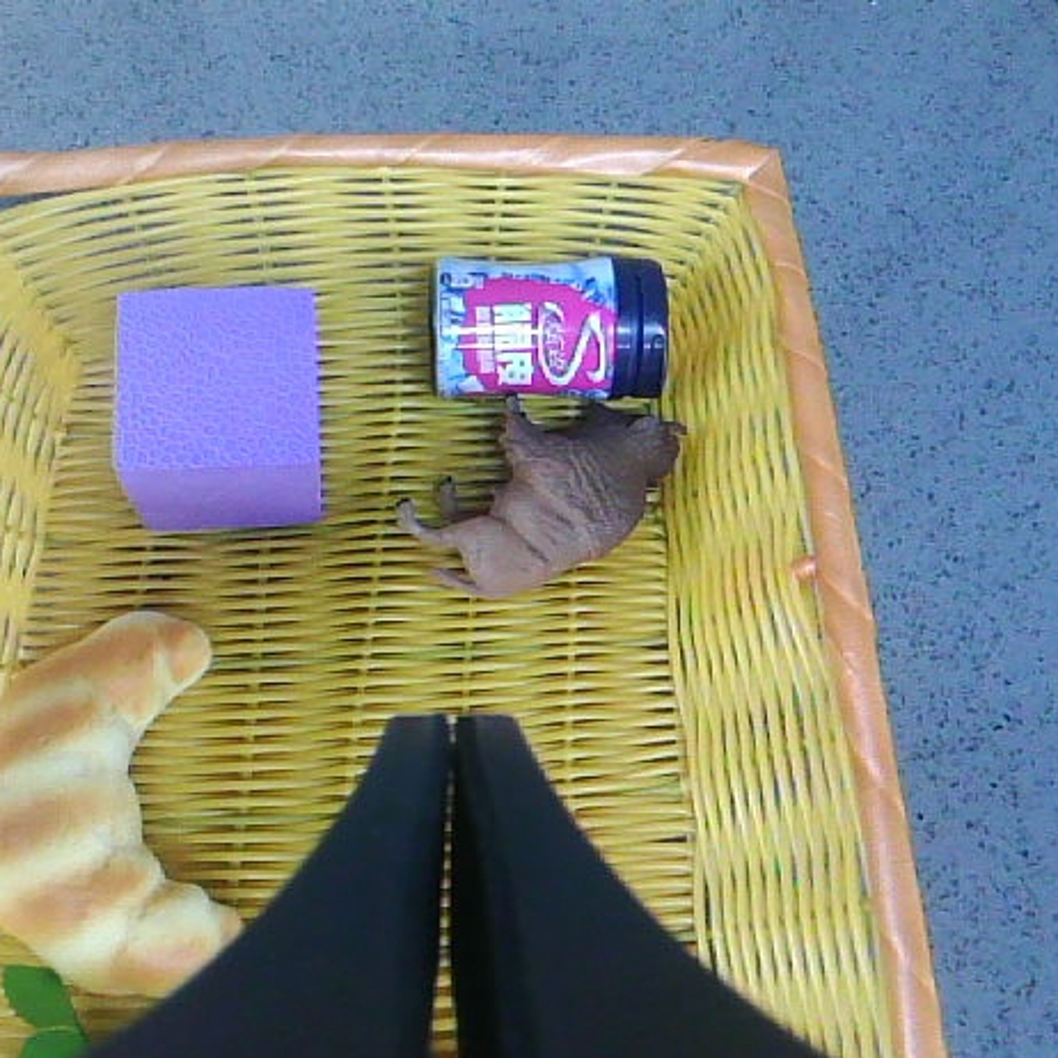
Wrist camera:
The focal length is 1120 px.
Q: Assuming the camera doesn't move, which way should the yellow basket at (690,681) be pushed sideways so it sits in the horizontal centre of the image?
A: left
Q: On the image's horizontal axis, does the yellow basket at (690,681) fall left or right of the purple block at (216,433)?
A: right
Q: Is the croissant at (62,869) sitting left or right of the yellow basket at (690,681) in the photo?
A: left
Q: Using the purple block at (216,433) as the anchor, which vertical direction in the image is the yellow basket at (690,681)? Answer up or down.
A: down
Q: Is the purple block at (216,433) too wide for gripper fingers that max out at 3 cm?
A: Yes.
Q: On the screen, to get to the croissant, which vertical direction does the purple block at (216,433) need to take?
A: down
